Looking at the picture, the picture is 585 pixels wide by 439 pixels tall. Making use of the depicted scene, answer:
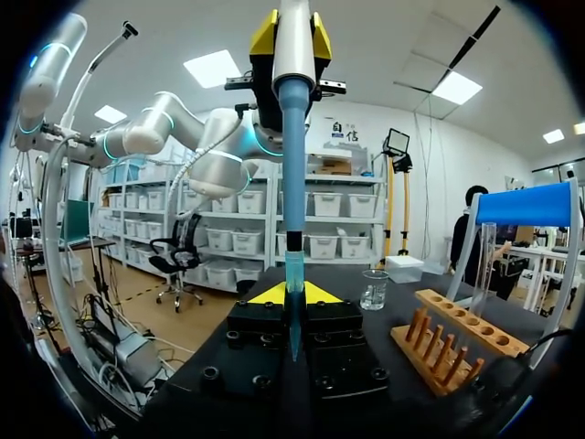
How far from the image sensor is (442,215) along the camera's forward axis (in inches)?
88.30

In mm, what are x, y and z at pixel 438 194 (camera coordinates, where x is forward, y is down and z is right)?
(2263, -283, 2080)

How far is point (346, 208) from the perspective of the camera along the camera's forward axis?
2037 millimetres

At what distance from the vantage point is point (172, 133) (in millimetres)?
452

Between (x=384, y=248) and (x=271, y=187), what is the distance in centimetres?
129.2

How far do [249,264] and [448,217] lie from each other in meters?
2.872

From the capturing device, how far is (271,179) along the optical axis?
192.7 centimetres

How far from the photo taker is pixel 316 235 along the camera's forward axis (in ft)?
6.731

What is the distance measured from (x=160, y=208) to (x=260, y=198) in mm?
1425

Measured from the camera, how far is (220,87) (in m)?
2.080

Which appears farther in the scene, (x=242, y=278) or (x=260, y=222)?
(x=260, y=222)

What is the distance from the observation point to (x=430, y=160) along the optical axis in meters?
2.290

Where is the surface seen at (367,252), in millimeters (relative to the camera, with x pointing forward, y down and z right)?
(2080, 450, 821)

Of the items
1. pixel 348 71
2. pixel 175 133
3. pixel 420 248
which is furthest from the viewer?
pixel 420 248

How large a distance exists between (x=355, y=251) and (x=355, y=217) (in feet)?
1.120

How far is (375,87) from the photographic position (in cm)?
196.4

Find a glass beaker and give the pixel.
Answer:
(373, 290)

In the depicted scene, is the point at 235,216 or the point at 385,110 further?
the point at 385,110
